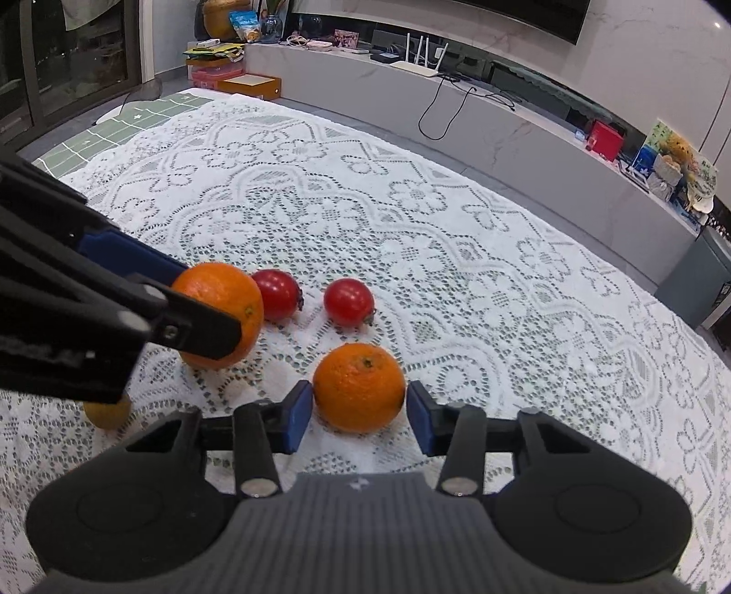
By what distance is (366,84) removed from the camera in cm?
129.8

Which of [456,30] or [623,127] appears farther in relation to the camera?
[456,30]

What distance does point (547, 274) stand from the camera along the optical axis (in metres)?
0.278

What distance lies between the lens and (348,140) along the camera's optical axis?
1.248 feet

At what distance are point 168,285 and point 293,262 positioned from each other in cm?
11.3

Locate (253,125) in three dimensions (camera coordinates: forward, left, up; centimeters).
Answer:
(38.8, 13.8, 23.8)

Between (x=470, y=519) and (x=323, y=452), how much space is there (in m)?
0.127

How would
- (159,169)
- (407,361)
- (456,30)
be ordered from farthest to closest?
(456,30), (159,169), (407,361)

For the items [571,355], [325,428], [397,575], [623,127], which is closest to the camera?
[397,575]

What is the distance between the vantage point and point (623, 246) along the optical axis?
109.3 centimetres

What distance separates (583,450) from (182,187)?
0.347 m

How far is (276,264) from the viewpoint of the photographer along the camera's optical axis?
236 millimetres

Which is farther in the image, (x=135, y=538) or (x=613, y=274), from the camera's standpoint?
(x=613, y=274)

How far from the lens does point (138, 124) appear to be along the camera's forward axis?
0.383 metres

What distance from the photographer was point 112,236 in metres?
0.106

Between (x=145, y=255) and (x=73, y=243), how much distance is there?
33mm

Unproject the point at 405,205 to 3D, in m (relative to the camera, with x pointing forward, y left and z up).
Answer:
(0.306, -0.042, 0.095)

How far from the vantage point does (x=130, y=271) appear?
0.119 m

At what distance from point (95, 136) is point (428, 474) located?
59.6cm

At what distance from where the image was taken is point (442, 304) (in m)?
0.234

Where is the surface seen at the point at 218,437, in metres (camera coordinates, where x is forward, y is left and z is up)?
(0.084, 0.039, -0.036)

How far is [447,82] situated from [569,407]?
1407mm

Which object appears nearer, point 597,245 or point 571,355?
point 571,355
